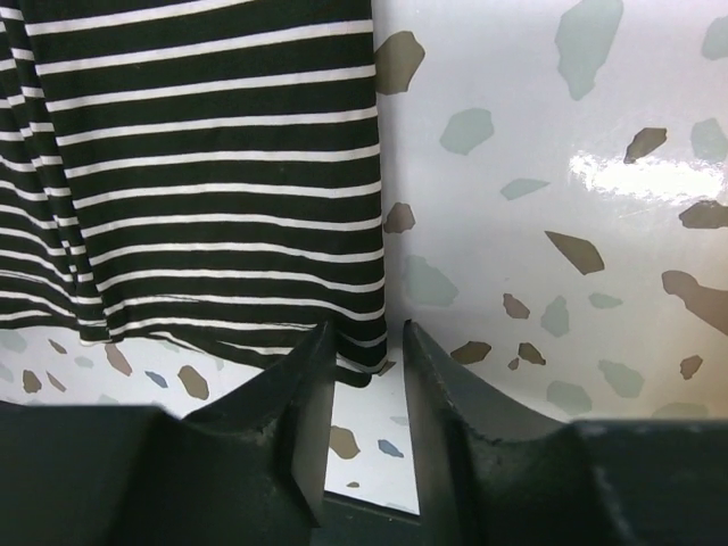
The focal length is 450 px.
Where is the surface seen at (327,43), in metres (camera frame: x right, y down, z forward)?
(-0.011, -0.057, 0.108)

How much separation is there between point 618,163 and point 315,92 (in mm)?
78

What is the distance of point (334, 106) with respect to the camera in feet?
0.373

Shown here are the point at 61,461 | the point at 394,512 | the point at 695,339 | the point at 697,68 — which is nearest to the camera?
the point at 61,461

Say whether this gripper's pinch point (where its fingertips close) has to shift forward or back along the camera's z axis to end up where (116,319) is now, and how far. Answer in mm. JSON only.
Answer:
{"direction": "forward", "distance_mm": 20}

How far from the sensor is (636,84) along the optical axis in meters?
0.101

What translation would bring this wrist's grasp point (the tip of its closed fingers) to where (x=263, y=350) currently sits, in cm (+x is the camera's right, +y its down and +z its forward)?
(-3.9, 0.8, 1.4)

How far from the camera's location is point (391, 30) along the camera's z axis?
0.110 meters

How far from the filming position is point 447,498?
0.207 feet

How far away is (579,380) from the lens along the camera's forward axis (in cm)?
14.2

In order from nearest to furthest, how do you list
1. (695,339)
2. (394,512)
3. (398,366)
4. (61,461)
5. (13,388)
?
(61,461)
(695,339)
(398,366)
(394,512)
(13,388)

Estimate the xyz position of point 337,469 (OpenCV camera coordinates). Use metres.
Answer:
(-0.016, 0.084, 0.197)

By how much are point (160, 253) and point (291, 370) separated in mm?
81

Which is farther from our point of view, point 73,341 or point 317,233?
point 73,341

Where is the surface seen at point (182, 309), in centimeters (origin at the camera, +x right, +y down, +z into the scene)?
(-7.0, 1.1, 16.4)

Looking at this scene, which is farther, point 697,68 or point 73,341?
point 73,341

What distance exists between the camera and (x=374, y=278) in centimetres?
13.5

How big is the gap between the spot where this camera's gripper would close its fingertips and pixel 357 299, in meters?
0.017

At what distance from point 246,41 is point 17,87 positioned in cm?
7.8

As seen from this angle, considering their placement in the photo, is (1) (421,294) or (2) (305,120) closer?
(2) (305,120)

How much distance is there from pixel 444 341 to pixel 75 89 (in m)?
0.136

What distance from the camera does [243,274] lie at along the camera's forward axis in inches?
5.86

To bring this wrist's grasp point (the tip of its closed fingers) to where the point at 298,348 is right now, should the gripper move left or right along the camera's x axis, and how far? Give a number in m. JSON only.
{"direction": "left", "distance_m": 0.018}

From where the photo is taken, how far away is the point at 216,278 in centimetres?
15.2

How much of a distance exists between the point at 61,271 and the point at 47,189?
3.4 centimetres

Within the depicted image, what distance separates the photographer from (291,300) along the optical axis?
149 millimetres

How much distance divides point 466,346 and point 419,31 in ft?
0.307
